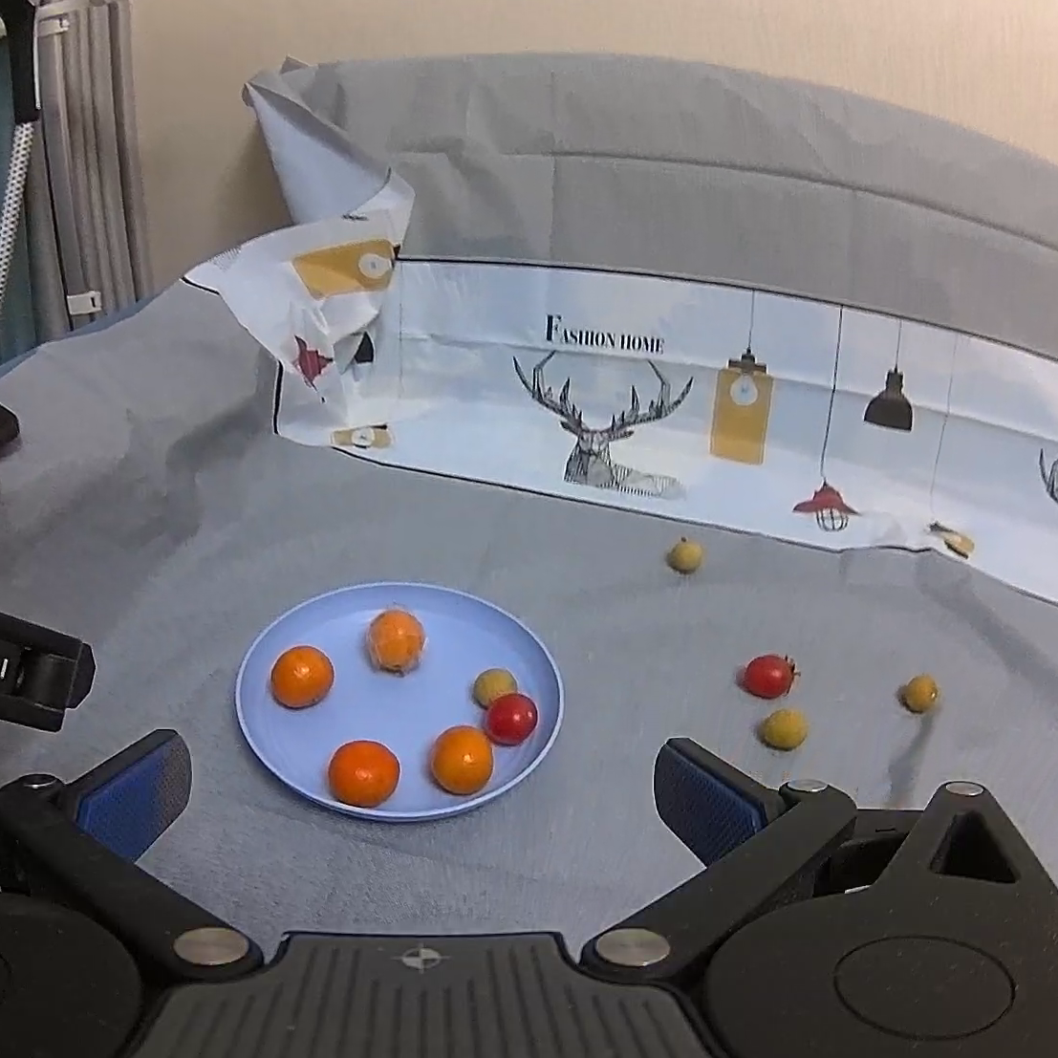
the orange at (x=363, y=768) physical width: 4 centimetres
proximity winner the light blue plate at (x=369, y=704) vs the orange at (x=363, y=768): The orange
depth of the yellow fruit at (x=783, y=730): 40 centimetres
